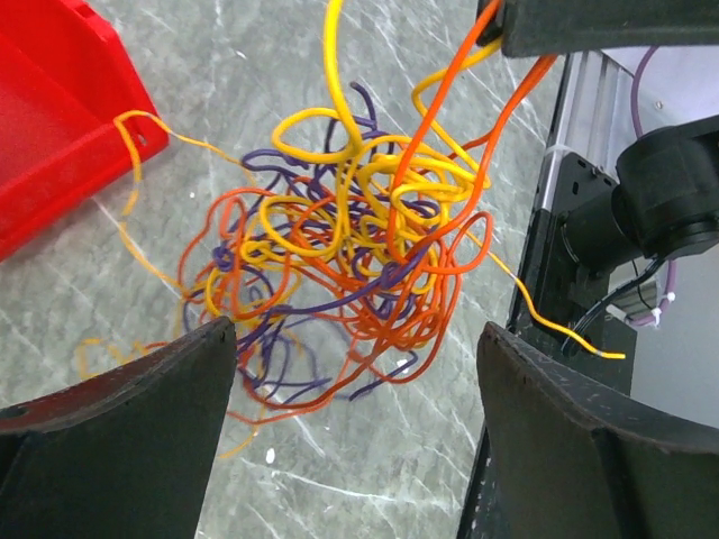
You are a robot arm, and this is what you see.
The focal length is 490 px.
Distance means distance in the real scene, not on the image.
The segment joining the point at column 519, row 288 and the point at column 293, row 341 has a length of 7.8 inches.
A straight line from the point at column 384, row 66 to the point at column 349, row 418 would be 11.9 inches long.
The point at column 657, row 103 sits 23.0 inches from the camera.
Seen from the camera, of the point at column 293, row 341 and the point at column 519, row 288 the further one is the point at column 519, row 288.
